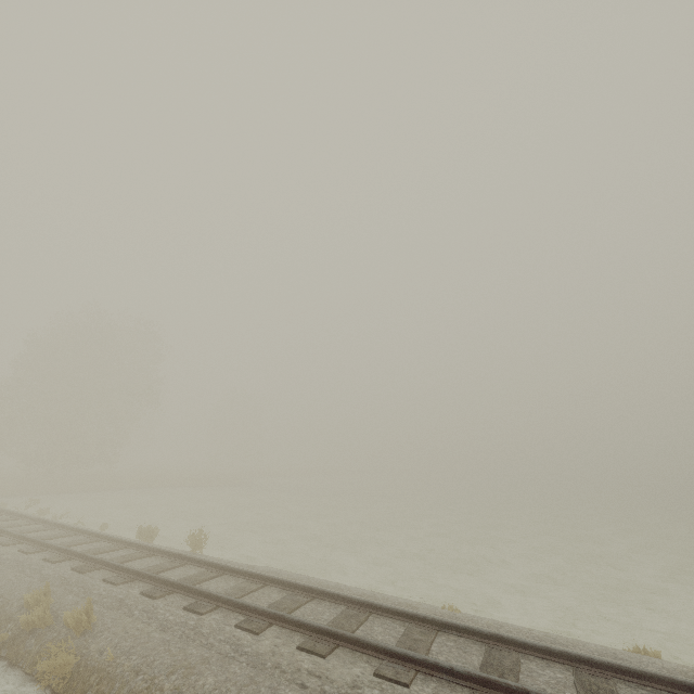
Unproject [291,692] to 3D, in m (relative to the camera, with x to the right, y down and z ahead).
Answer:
(-0.82, 5.09, 5.12)

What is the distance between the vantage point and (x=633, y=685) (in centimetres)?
546

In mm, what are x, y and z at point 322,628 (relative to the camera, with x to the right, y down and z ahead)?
(-441, 5087, 6273)

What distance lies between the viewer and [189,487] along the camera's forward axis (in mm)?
34719

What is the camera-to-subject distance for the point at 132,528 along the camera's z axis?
1891cm

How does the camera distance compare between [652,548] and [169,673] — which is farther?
[652,548]

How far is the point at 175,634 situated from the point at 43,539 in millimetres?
8514

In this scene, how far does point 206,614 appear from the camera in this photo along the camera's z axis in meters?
7.04

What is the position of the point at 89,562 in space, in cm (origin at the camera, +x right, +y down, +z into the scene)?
(-699, 584, 942)

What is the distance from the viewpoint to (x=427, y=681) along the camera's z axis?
529cm

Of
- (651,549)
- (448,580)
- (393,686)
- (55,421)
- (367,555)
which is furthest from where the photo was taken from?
(55,421)

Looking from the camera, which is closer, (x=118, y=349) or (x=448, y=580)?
(x=448, y=580)

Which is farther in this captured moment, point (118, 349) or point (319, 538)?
point (118, 349)

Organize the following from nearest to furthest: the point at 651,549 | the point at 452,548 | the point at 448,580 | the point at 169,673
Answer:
the point at 169,673 → the point at 448,580 → the point at 452,548 → the point at 651,549

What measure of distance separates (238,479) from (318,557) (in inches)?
1119

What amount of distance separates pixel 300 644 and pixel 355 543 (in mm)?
13659

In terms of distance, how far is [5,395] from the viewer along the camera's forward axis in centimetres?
3103
